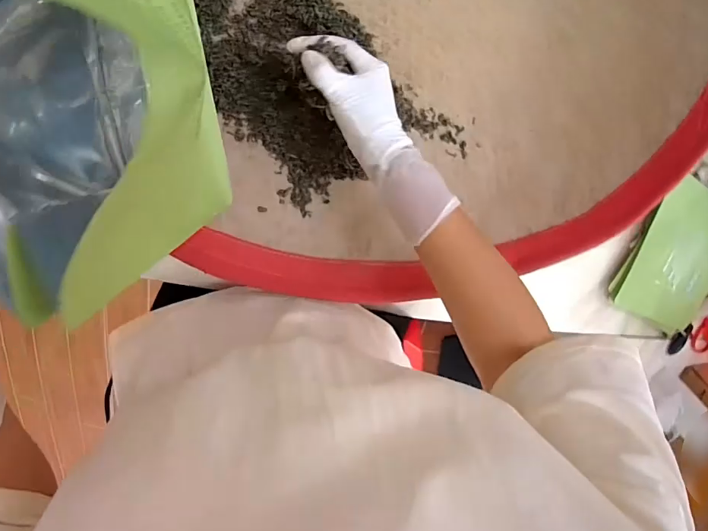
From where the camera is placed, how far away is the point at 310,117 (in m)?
0.460

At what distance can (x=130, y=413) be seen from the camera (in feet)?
0.881

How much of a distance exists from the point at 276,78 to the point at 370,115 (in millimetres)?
124

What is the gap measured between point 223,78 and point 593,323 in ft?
2.030

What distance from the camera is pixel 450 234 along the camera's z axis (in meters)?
0.373

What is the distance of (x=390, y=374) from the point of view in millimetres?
289

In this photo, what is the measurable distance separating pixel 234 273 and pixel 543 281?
41.1 centimetres

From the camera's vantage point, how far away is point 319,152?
48.2 cm

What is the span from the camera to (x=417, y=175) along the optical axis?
38.6cm

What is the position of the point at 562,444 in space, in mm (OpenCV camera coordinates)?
(122, 103, 236)

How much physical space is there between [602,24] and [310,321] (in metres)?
0.468

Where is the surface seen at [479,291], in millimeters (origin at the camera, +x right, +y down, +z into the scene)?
(98, 21, 355)

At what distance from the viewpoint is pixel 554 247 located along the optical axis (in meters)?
0.486

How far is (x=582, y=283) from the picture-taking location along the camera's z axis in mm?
631

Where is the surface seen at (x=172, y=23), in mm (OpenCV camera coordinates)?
(-101, -139, 228)

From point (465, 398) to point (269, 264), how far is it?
0.867ft

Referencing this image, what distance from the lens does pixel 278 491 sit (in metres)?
0.211
